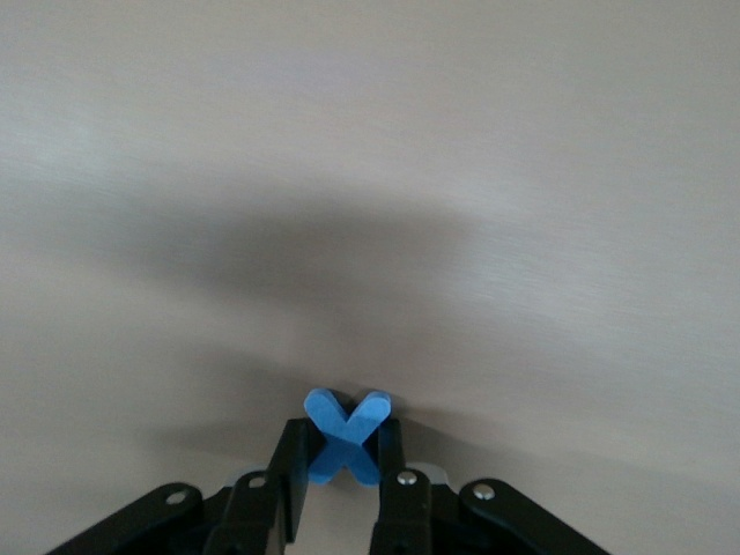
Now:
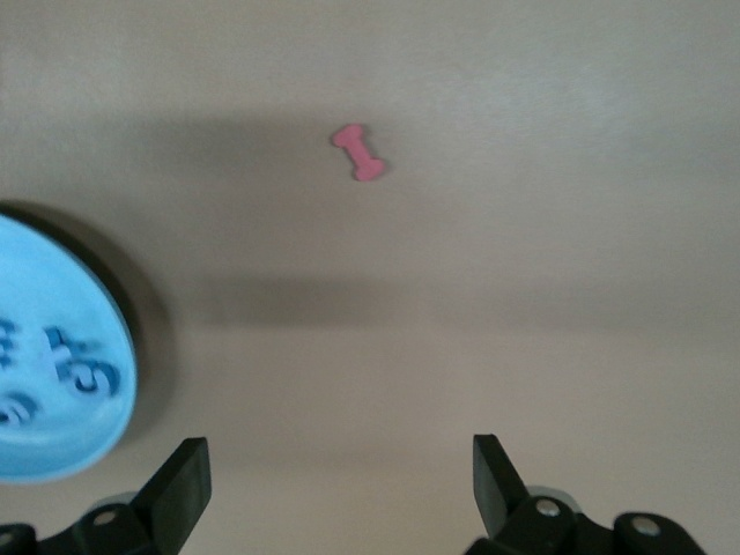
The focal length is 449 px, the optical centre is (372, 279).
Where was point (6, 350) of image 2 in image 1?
out of view
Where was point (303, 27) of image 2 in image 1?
out of view
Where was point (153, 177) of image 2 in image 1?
out of view
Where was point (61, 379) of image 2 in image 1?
out of view
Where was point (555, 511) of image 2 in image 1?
on the gripper
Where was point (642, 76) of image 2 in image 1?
[21, 264]
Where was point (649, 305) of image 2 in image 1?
out of view
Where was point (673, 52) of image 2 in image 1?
[69, 242]
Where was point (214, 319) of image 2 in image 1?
out of view
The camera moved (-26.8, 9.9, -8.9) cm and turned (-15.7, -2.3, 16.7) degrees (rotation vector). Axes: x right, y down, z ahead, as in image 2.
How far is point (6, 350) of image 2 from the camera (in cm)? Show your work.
Same point in image 1: out of view, so can't triangulate
Depth by eye ≈ 29.5 cm
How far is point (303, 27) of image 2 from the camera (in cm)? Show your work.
Same point in image 1: out of view, so can't triangulate
Depth by eye ≈ 23.9 cm
